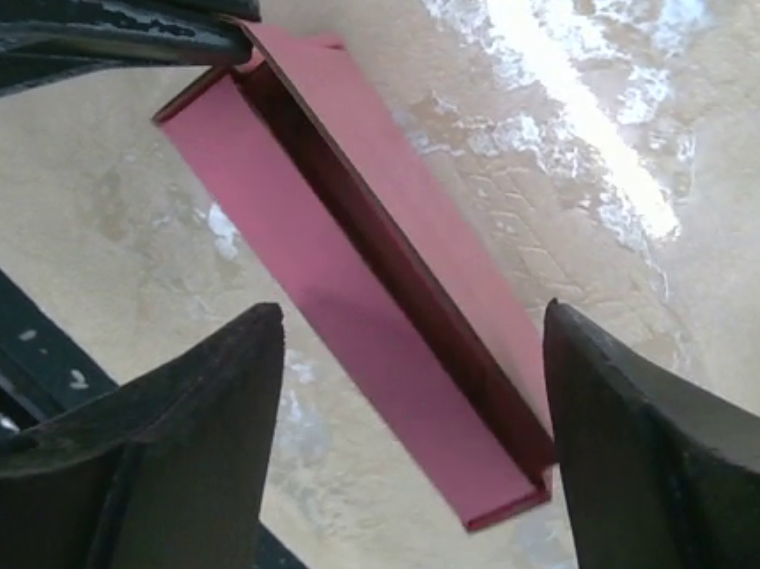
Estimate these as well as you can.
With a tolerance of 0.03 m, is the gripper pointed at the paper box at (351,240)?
Yes.

